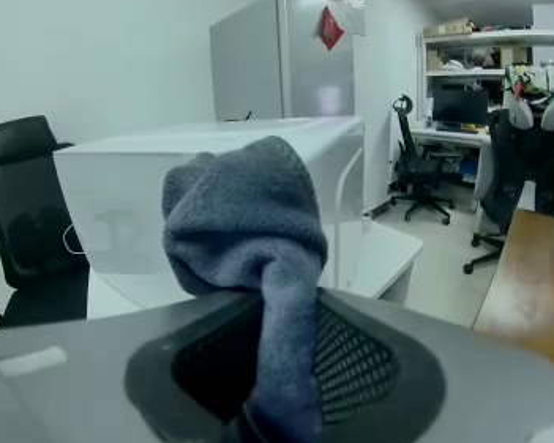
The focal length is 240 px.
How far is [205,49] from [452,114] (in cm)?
250.6

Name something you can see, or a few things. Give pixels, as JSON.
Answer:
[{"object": "cloth", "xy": [250, 212]}, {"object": "microwave", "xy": [108, 212]}]

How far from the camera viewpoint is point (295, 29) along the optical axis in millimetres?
673

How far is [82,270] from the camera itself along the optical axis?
96.0 cm

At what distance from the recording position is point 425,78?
2.21 meters

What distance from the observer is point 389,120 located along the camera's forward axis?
1.83 m

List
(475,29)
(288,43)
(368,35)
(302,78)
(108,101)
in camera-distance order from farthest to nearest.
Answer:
(475,29) → (368,35) → (108,101) → (302,78) → (288,43)

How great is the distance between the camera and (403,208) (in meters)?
2.20

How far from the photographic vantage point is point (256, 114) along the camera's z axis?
0.93 meters

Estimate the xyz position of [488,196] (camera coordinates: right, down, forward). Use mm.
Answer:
(1257, -93, 1120)

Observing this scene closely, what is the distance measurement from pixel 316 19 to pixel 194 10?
2.362ft

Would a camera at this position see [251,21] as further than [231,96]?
No

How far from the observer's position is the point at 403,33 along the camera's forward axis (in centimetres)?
187.2

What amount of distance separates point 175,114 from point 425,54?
2.89 m

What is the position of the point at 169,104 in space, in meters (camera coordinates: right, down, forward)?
(-0.569, -0.581, 1.083)

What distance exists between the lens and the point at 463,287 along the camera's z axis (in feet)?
3.98

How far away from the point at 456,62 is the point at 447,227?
6.439ft

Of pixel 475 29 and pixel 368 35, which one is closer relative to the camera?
pixel 368 35
